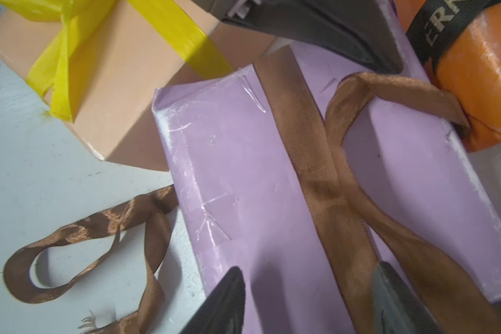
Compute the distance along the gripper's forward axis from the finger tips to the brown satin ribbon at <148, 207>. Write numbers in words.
eight centimetres
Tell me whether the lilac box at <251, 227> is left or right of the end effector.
left
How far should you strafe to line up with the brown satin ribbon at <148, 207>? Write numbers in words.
eleven centimetres to the left
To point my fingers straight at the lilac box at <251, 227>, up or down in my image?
up
